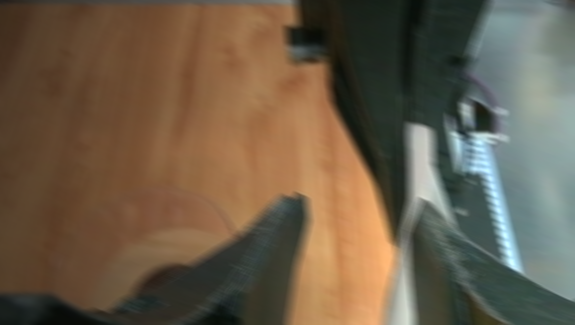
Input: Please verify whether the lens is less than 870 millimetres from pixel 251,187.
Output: yep
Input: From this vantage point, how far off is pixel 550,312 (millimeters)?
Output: 66 millimetres
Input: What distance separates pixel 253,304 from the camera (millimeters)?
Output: 85 millimetres
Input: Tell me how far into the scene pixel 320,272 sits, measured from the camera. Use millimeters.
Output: 543 millimetres
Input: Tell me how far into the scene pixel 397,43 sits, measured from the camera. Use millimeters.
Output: 161 millimetres
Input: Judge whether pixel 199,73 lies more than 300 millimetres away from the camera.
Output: yep
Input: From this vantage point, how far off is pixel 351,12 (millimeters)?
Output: 152 millimetres
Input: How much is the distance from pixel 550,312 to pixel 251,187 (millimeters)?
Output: 543 millimetres
